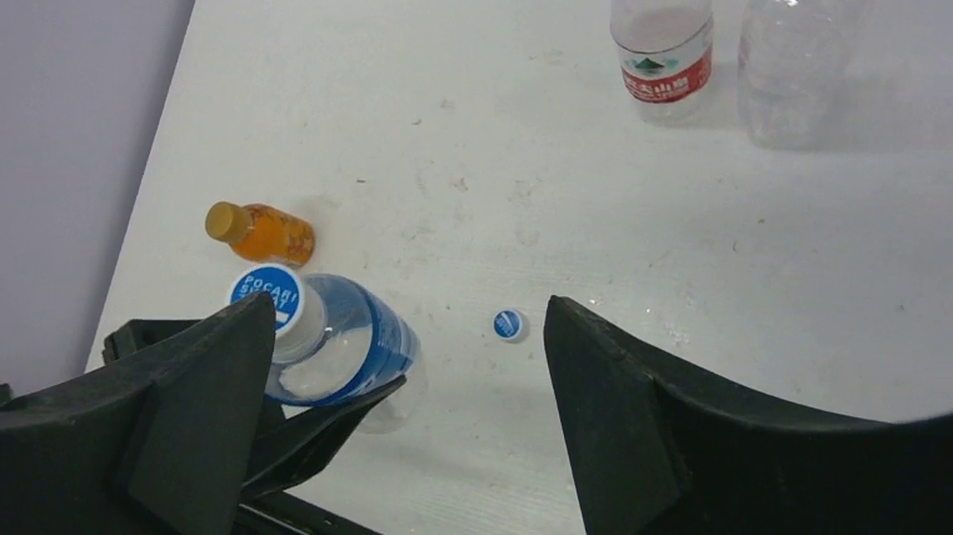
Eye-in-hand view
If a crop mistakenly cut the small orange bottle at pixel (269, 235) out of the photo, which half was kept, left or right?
right
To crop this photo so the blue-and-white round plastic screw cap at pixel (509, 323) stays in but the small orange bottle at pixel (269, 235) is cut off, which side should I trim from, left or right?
left
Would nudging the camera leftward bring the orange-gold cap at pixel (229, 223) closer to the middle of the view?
yes
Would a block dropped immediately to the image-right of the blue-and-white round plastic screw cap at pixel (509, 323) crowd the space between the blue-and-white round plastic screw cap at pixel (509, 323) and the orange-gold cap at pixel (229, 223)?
no
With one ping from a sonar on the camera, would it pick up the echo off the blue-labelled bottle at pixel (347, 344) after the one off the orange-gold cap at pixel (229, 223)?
no
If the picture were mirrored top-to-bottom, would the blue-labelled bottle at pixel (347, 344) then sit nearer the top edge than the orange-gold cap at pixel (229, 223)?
yes
